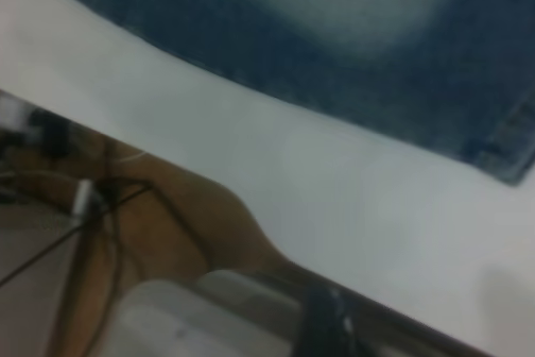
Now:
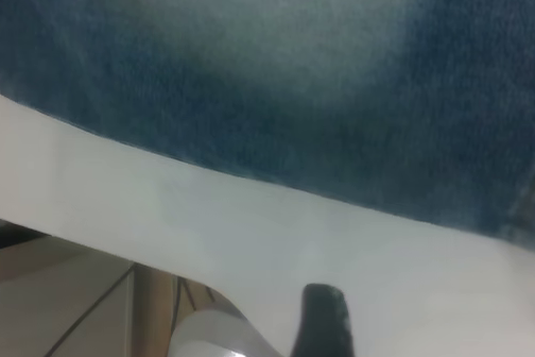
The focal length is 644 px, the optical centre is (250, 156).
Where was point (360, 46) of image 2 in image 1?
[394, 16]
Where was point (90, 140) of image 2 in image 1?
[152, 55]
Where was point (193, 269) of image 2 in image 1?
[216, 169]
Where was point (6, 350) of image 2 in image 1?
out of view
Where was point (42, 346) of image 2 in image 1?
out of view
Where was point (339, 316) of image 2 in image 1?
on the gripper
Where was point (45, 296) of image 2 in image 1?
out of view
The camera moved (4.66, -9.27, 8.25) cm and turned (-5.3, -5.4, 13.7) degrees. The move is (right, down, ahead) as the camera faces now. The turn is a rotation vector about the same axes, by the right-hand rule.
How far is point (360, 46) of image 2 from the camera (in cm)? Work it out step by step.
In image 1: (394, 16)
Lens distortion: small
Without the rotation = (394, 16) rotated by (5.3, 5.4, -13.7) degrees = (417, -91)
Shift in y = -91 - 46 = -137 px
Pixels from centre = -91 - 156 = -247 px
Depth = (focal length × move down - pixels from centre × move ahead) / shift = (644 × (-9.27) - (-247) × 8.25) / (-137) = (-5969.88 - (-2037.75)) / (-137) = -3932.13 / (-137) = 28.7 cm
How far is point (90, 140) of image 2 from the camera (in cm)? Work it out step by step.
In image 1: (152, 55)
Lens distortion: small
Without the rotation = (152, 55) rotated by (5.3, 5.4, -13.7) degrees = (183, 14)
Shift in y = 14 - 140 = -126 px
Pixels from centre = 14 - 156 = -142 px
Depth = (focal length × move down - pixels from centre × move ahead) / shift = (644 × (-9.27) - (-142) × 8.25) / (-126) = (-5969.88 - (-1171.5)) / (-126) = -4798.38 / (-126) = 38.1 cm
